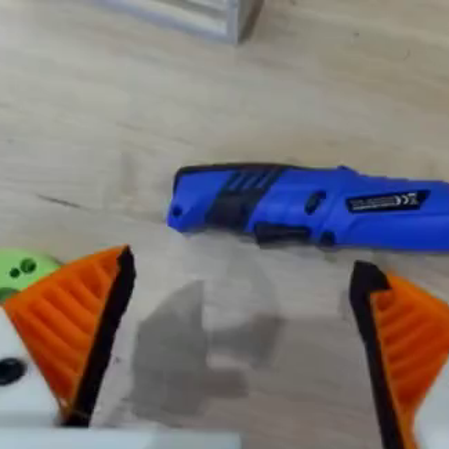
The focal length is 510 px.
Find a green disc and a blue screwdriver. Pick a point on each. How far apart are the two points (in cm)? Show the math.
Green disc: pixel (0, 271), depth ≈ 31.1 cm
Blue screwdriver: pixel (279, 202), depth ≈ 30.3 cm
Gap across the image ≈ 17.6 cm
Depth gap = 31.1 − 30.3 = 0.8 cm
Straight-line distance = √(gap across the image² + depth gap²) = √(17.6² + 0.8²) = 17.6 cm
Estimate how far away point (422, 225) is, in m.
0.297
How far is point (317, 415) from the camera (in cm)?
31.2
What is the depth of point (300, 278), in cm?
33.2
